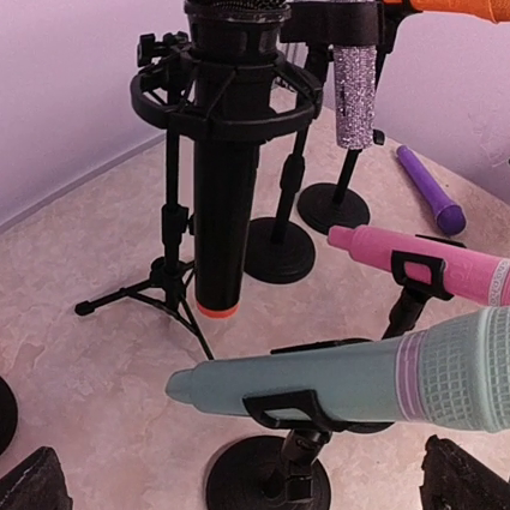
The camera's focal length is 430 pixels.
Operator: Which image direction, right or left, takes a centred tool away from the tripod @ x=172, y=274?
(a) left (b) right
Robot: b
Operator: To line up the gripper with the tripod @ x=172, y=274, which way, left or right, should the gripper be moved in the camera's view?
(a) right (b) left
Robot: b
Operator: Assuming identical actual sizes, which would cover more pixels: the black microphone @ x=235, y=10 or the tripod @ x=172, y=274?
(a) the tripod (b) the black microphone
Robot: b
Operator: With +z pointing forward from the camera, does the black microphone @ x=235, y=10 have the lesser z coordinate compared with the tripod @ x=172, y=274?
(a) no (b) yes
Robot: b
